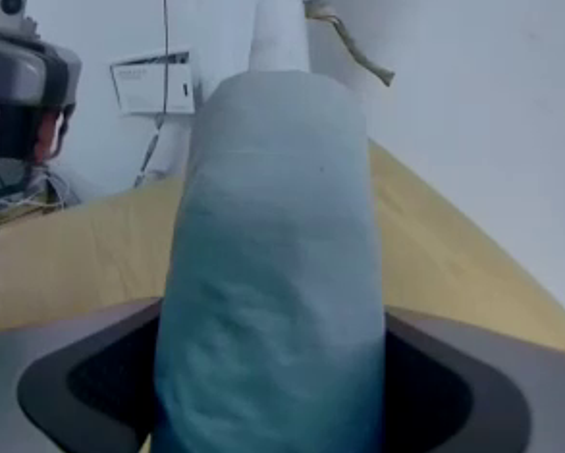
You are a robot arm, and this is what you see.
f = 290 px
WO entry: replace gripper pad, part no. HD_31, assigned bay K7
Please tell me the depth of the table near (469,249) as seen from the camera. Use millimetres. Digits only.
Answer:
350
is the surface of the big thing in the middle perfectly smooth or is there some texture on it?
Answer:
It isn't perfectly smooth; there are wrinkles and soft creases, mostly on the lower part.
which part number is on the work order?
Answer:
The part number on the work order is HD_31.
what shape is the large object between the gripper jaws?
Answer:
It's roughly a cylinder with a narrower section sticking out of the far end.
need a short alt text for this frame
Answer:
A wrist camera view of a gripper at a blue-green, bottle-like object over a tan tabletop, with a pale wall behind.
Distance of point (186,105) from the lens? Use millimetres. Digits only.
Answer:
1092
